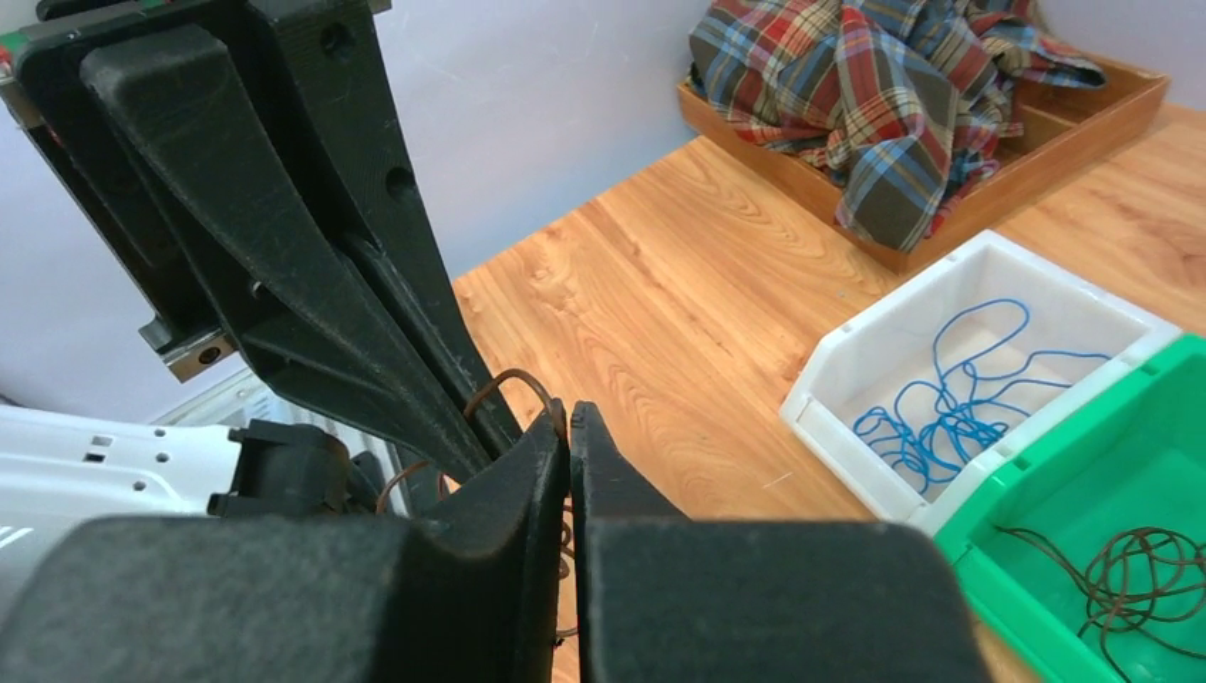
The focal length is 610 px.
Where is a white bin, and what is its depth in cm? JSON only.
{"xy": [872, 355], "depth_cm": 41.2}
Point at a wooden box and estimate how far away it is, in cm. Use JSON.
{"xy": [1082, 121], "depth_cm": 48.2}
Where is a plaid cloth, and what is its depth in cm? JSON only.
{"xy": [861, 84], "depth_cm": 45.0}
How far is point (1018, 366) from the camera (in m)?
0.413
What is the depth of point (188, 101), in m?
0.107
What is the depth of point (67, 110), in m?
0.107
